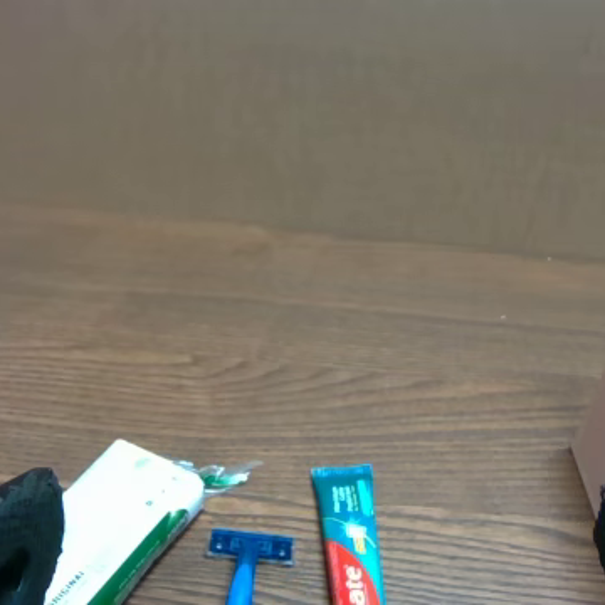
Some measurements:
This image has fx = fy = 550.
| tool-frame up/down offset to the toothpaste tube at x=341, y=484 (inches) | 6 down |
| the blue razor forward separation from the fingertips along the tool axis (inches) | 4 |
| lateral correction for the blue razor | left |
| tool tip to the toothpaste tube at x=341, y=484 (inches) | 8 |
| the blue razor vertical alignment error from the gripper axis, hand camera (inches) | 6 down |
